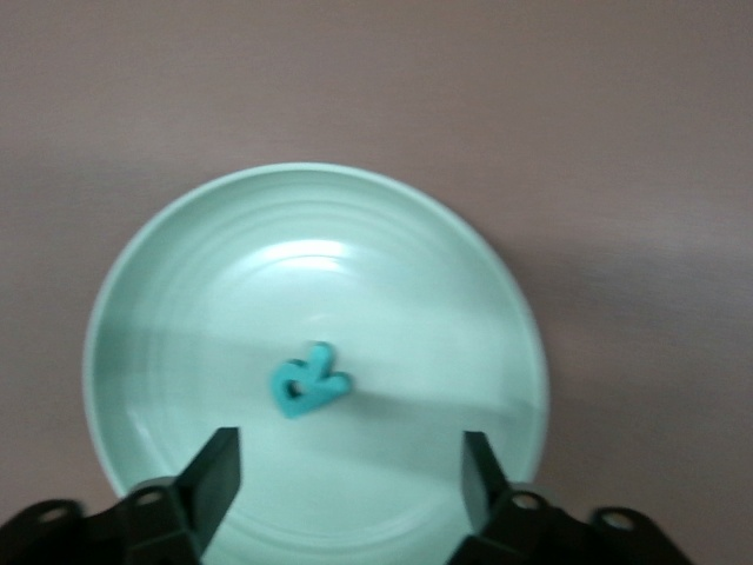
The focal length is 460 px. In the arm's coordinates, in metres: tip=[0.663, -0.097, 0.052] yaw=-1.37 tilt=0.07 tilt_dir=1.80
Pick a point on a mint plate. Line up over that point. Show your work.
Mint plate: at (177, 260)
Going straight down, the gripper lands at: (365, 410)
Error right in the image ≈ -0.083 m
Error up in the image ≈ 0.072 m
Image right, in the arm's axes = (cos(yaw), sin(yaw)) = (cos(-1.37), sin(-1.37)) = (0.199, -0.980)
Image up, in the arm's axes = (-sin(yaw), cos(yaw)) = (0.980, 0.199)
Move = error right × image right + error up × image up = -0.083 × (0.199, -0.980) + 0.072 × (0.980, 0.199) = (0.054, 0.096) m
Goal = tip + move = (0.663, -0.097) + (0.054, 0.096) = (0.717, -0.001) m
Distance to move = √(0.054² + 0.096²) = 0.110 m
Already lined up (within 0.02 m)? 0.110 ≥ 0.02, so no
